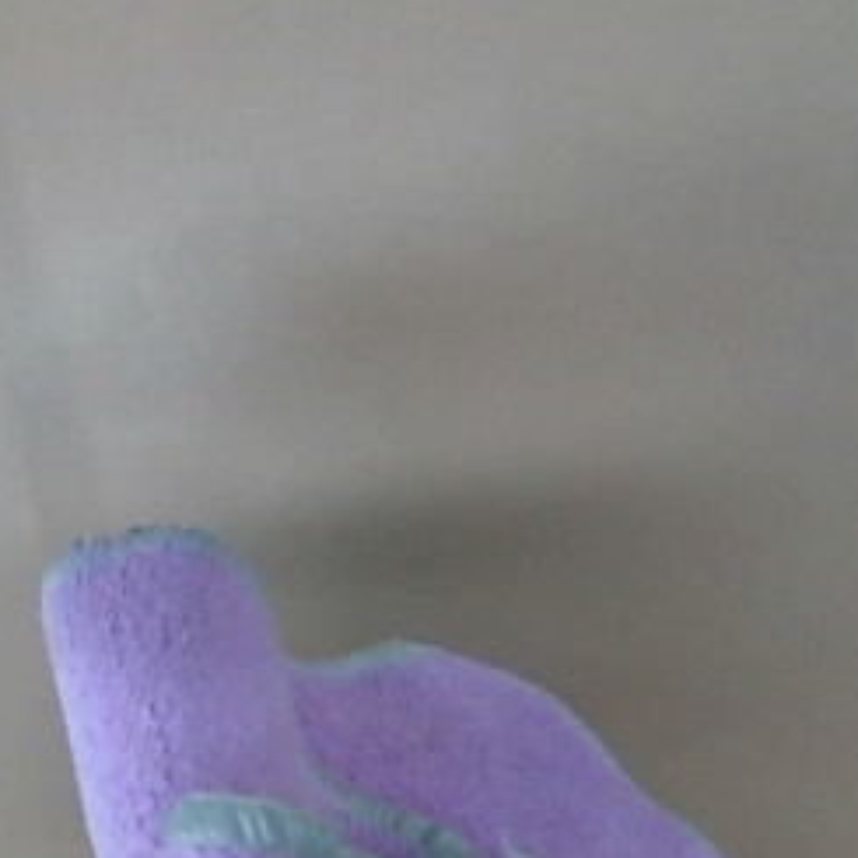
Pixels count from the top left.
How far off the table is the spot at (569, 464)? around 0.000 meters
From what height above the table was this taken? around 0.485 meters
